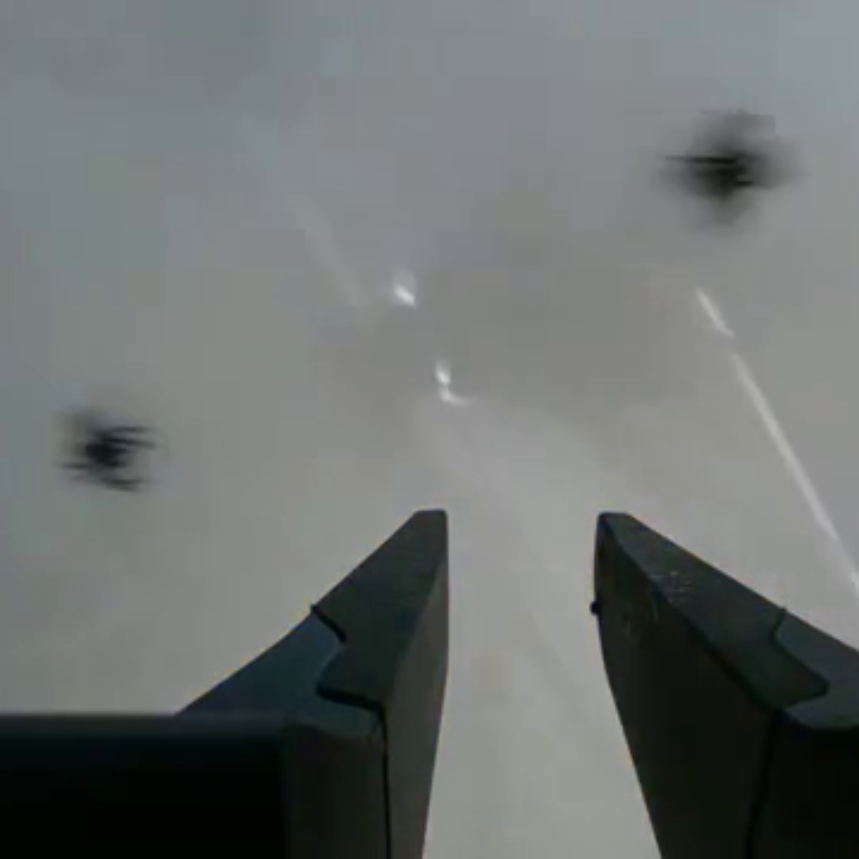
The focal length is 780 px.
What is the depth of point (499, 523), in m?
0.268
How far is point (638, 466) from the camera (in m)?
0.261
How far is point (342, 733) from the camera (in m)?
0.049
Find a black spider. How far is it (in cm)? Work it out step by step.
Pixel: (106, 445)
Opposite edges: (69, 442), (143, 460)
Size in pixels = sqrt((143 - 69)^2 + (460 - 442)^2) = 76 px
Physical size ≈ 2.7 cm
Distance from the camera = focal length * physical size / size in pixels = 780 * 2.7 / 76 = 27.7 cm
